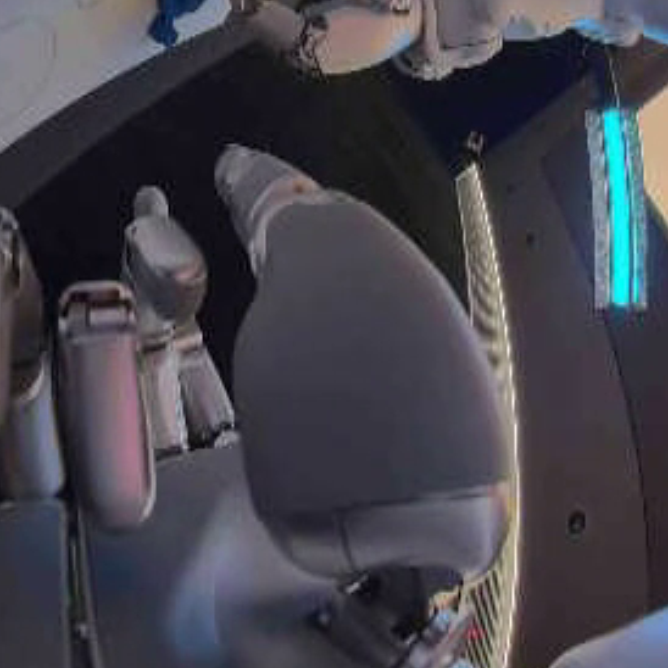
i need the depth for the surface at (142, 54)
roughly 20.3 cm
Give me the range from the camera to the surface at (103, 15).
roughly 12.6 cm
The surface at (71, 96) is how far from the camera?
roughly 15.4 cm
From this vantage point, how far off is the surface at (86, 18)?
roughly 11.4 cm
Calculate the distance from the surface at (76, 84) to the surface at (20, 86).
roughly 5.7 cm
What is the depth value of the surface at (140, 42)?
roughly 18.8 cm
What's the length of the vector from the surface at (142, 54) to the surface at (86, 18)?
roughly 10.1 cm
